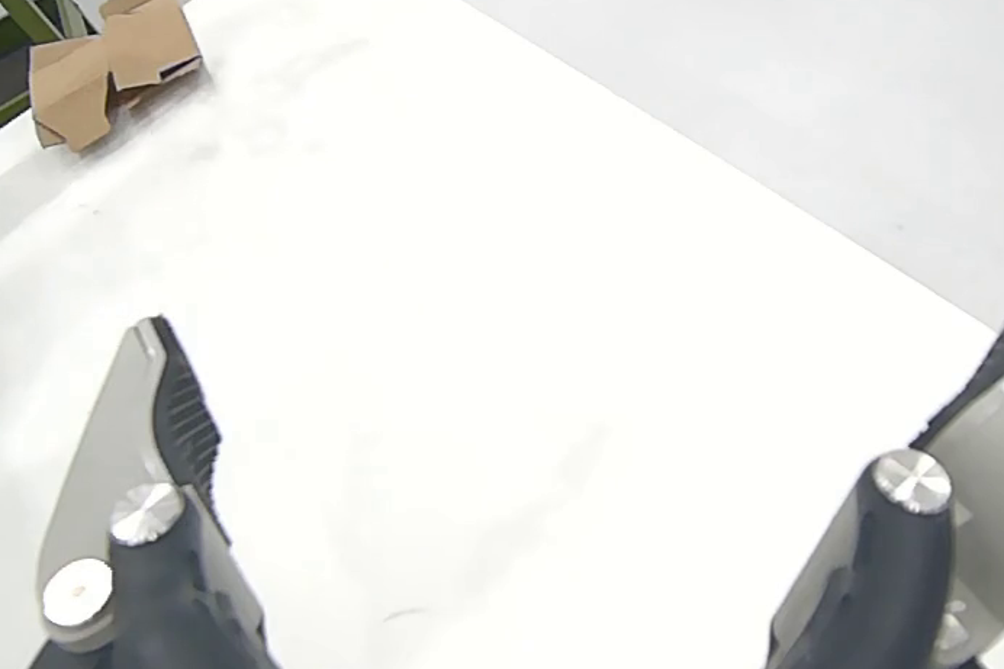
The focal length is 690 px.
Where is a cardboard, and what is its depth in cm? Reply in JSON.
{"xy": [145, 45], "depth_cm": 60.9}
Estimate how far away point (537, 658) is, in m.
0.30
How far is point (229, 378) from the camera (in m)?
0.42
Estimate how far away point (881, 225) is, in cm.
110.3
